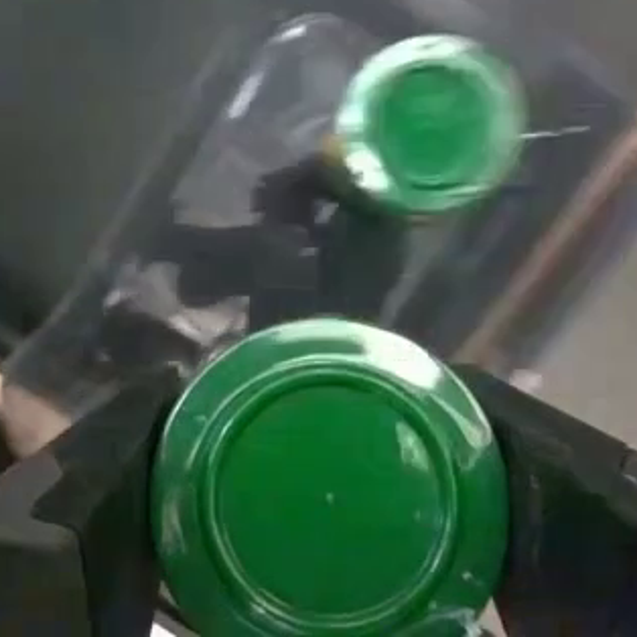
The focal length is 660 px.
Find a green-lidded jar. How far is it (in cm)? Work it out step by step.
Position in the image: (325, 475)
Edges: (153, 477), (506, 477)
Apparent size = 506 − 153 = 353 px
True size ≈ 4.2 cm
Distance = focal length × true size / apparent size = 660 × 4.2 / 353 = 7.9 cm
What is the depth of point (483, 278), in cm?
29.6
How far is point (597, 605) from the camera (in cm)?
6.3
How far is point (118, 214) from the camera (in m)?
0.291
